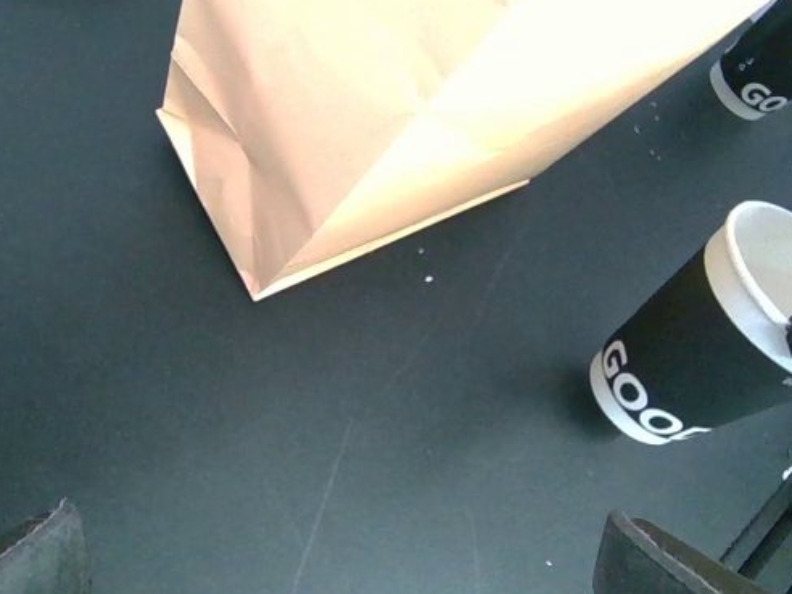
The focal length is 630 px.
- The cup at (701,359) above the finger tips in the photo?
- yes
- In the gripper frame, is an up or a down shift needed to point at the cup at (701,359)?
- down
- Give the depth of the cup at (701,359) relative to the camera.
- about 27.4 centimetres
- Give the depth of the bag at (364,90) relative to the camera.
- about 18.6 centimetres
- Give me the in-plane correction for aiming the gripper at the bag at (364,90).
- right 0.5 centimetres and up 5.5 centimetres
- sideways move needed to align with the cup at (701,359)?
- right 15.5 centimetres
